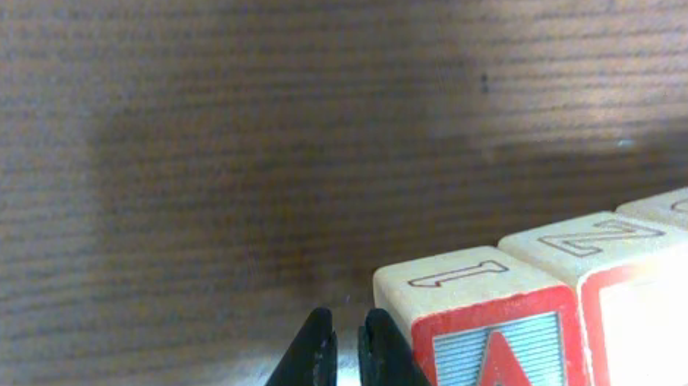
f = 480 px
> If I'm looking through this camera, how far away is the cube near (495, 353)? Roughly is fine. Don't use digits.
eight centimetres
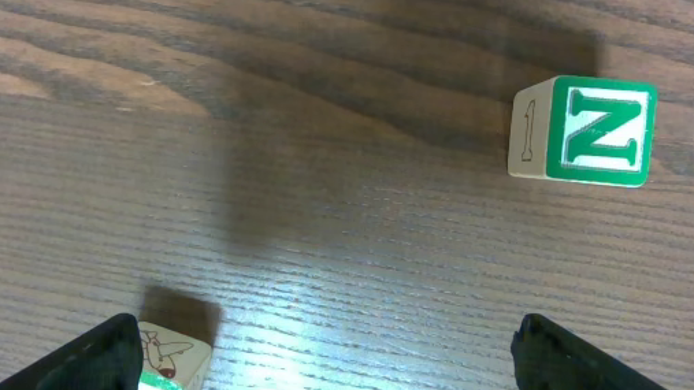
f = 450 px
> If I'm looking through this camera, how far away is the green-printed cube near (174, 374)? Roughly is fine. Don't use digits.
fourteen centimetres
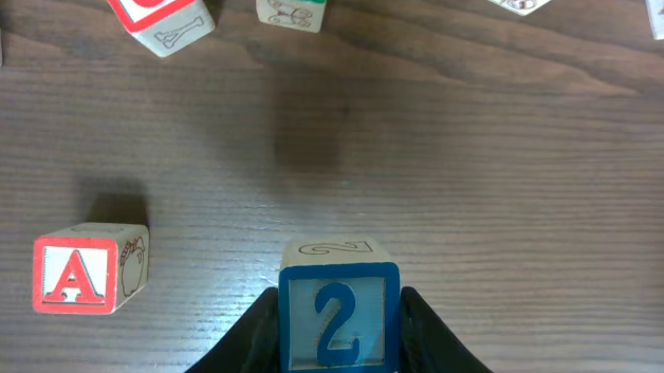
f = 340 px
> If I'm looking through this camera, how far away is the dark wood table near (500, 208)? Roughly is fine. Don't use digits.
eighteen centimetres
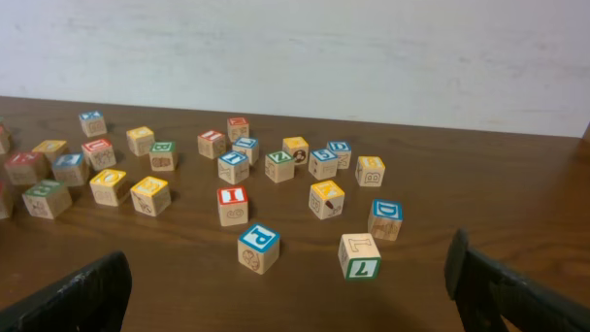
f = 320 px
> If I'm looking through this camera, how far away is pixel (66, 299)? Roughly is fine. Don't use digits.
seven centimetres
